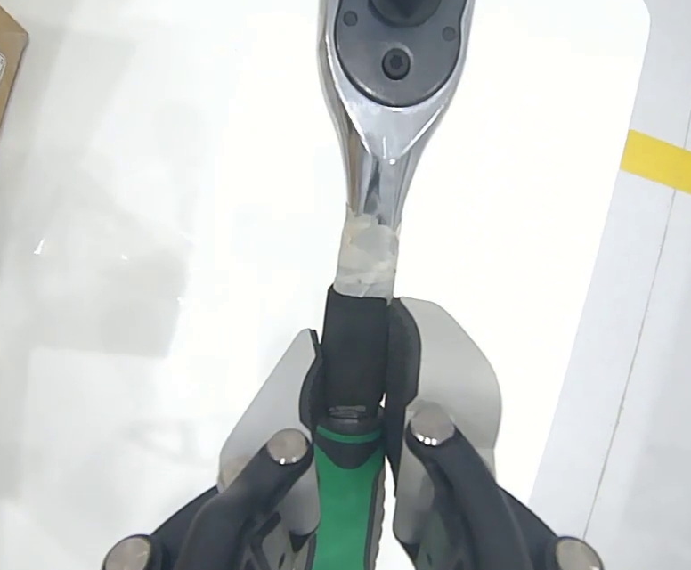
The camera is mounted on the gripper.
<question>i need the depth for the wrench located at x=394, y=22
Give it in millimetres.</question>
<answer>91 mm</answer>
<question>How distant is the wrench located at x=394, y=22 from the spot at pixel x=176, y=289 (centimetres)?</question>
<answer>25.3 cm</answer>
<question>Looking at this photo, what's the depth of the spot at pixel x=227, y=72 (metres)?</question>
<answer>0.303 m</answer>
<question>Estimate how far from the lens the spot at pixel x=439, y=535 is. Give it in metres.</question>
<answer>0.075 m</answer>
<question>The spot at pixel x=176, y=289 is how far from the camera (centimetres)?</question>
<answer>30.0 cm</answer>
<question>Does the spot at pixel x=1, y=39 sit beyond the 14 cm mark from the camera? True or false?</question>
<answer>true</answer>
